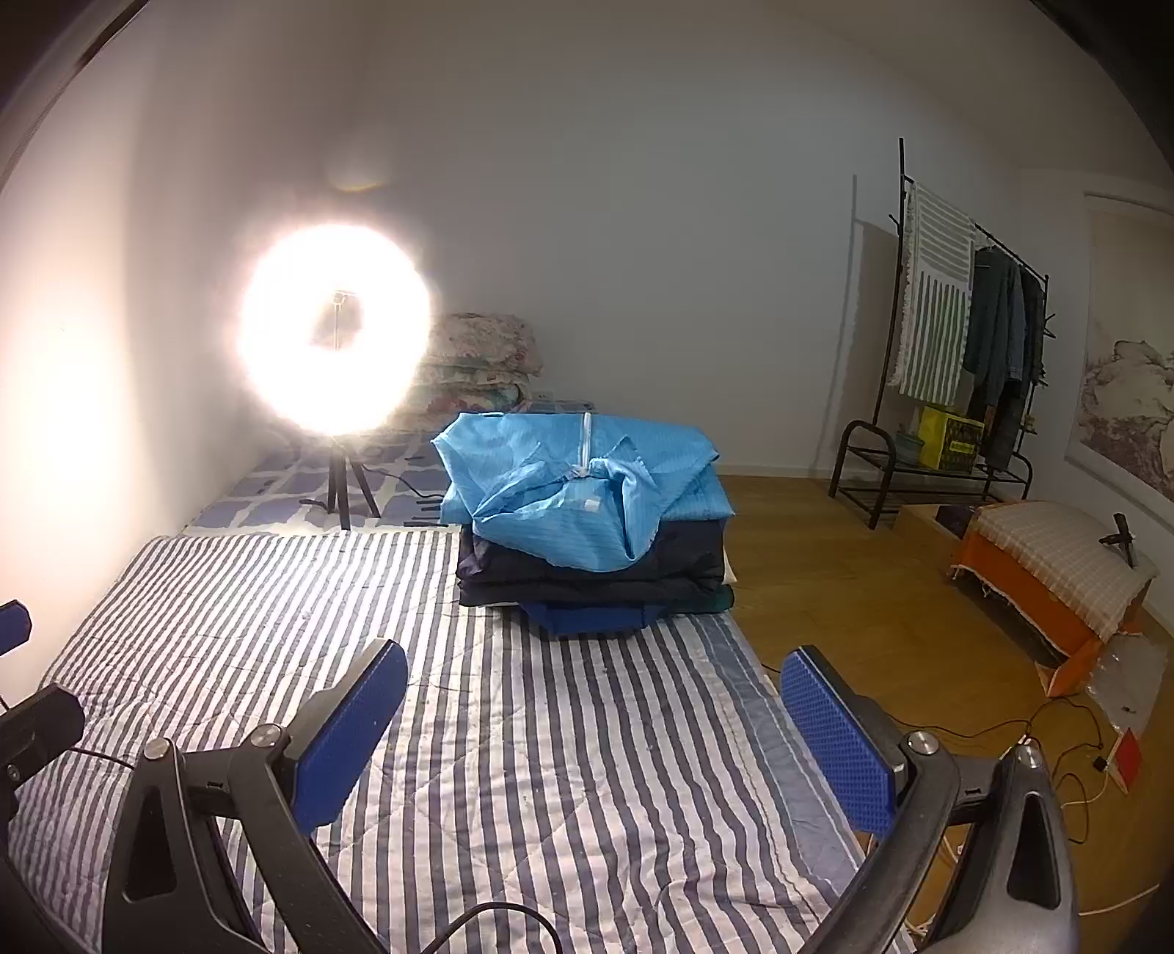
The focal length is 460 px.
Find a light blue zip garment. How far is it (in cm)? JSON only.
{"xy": [580, 492], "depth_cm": 42.0}
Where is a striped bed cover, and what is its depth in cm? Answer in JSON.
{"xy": [637, 789], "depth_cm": 33.9}
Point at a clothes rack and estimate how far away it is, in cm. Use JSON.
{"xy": [890, 461], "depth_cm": 148.4}
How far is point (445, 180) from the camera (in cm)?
129.5
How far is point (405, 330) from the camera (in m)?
0.59
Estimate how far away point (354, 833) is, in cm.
25.6
